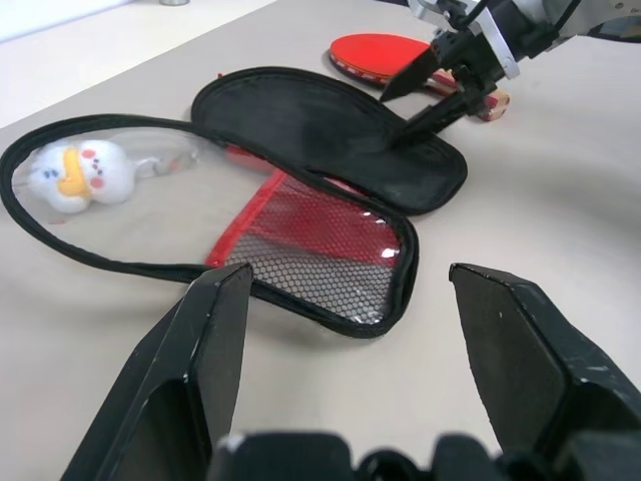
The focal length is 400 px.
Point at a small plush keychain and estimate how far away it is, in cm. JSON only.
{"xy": [72, 174], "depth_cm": 25.1}
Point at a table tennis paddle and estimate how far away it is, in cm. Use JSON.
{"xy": [371, 57], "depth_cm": 49.2}
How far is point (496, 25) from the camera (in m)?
0.281
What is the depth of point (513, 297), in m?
0.075
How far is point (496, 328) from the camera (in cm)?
8.0
